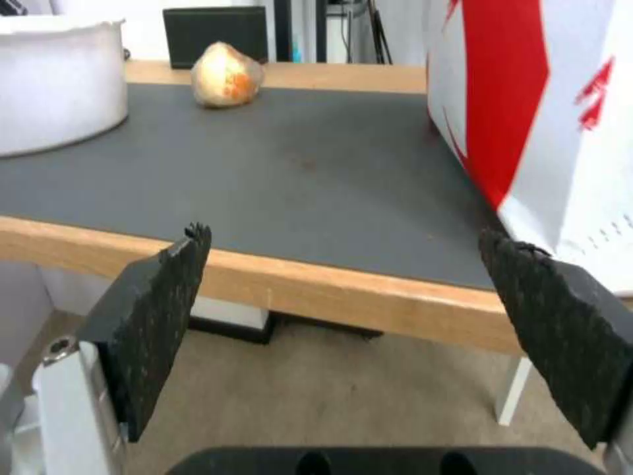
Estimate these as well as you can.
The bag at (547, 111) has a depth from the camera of 16.2 cm.
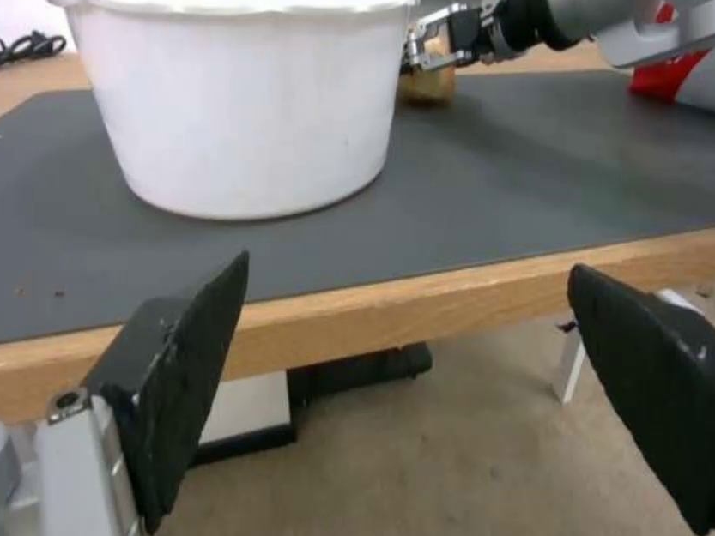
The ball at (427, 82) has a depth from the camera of 45.0 cm.
